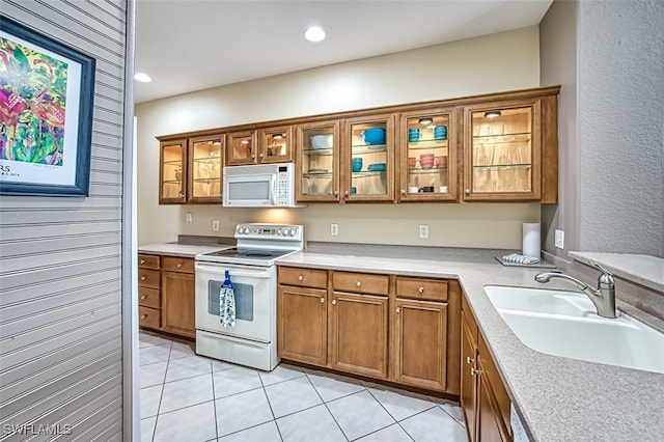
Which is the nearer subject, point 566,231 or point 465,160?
point 566,231

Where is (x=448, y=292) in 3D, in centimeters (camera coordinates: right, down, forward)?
(77, 47, 202)

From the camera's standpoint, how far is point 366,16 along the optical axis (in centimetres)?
224

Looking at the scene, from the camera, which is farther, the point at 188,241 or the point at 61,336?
the point at 188,241

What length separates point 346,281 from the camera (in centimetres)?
230

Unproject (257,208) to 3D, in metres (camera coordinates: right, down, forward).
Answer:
(-0.78, -0.14, 3.21)

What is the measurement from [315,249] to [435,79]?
1878 mm

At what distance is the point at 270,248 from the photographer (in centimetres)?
302

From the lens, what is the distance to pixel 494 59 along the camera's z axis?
247 centimetres

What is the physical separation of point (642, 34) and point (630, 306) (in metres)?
1.42

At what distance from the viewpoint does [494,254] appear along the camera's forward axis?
247 centimetres

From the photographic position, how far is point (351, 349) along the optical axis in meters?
2.30

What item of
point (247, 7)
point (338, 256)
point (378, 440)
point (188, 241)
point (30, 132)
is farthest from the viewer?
point (188, 241)

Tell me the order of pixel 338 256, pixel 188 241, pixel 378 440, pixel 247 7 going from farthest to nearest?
pixel 188 241 → pixel 338 256 → pixel 247 7 → pixel 378 440

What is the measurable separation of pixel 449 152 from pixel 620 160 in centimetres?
96

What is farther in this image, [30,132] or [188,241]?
[188,241]

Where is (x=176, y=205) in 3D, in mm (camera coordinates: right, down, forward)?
(-1916, -186, 3754)

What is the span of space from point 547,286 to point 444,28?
6.66 feet

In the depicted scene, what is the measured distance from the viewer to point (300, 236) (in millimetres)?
2943

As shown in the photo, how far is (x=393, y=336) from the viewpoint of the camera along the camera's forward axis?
2172mm

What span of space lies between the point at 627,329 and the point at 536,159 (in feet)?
4.28

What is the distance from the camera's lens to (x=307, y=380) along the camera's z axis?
235cm

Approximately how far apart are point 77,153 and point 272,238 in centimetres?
208
